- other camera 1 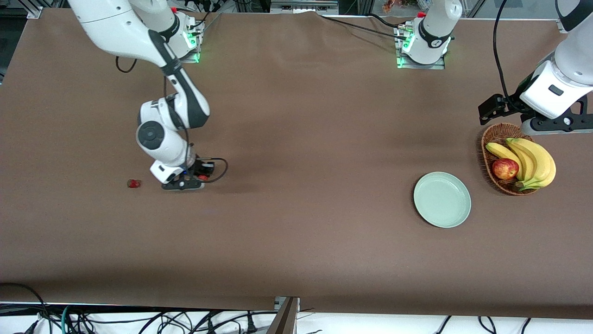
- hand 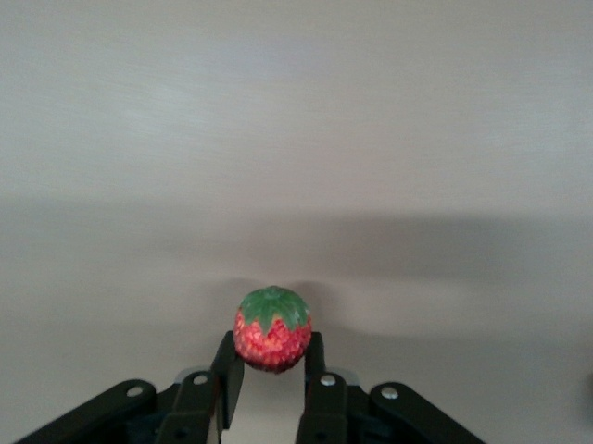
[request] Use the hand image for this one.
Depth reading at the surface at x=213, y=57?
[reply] 6 inches
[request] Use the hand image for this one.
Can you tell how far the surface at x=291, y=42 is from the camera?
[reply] 6 inches
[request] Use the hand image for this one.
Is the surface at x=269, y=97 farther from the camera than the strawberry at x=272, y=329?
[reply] Yes
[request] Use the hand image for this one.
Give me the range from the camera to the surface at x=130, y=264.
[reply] 7 inches
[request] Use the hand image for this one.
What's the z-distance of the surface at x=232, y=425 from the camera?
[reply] 7 inches
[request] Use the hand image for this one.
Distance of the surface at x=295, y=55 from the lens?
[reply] 6 inches
